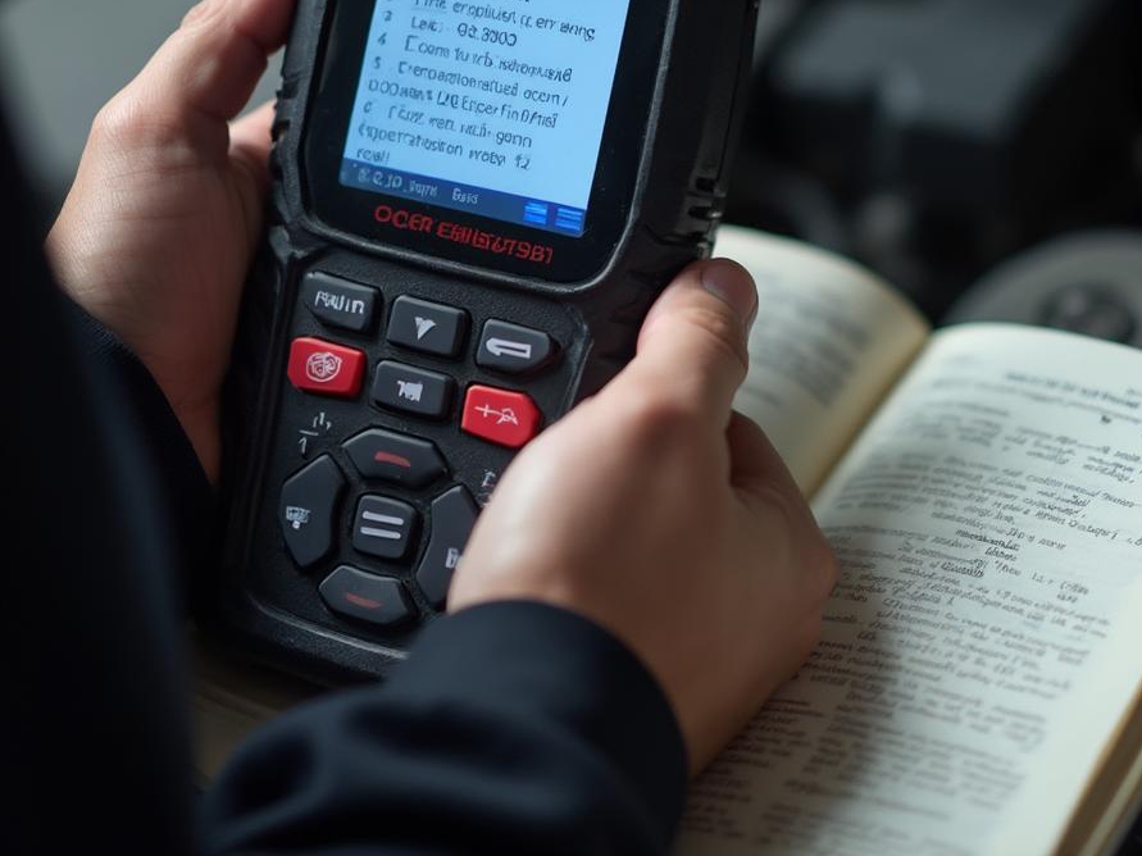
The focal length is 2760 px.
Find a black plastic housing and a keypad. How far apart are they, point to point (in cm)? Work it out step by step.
Black plastic housing: at (438, 273), depth ≈ 67.6 cm
Keypad: at (405, 451), depth ≈ 66.2 cm
Offset in the image plane ≈ 4.3 cm
Depth offset = 67.6 - 66.2 = 1.4 cm
Straight-line distance = √(offset in the image plane² + depth offset²) = √(4.3² + 1.4²) = 4.5 cm
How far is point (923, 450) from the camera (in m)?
0.685
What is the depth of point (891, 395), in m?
0.735
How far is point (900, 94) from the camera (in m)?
0.896
